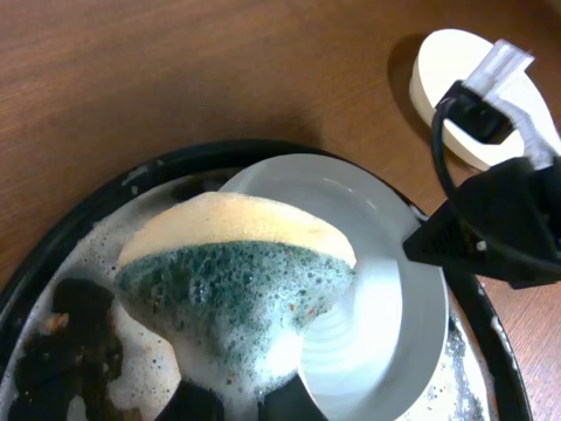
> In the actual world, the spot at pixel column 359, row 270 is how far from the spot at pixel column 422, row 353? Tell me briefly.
0.071 m
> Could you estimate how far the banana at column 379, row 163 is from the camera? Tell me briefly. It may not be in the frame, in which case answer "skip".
skip
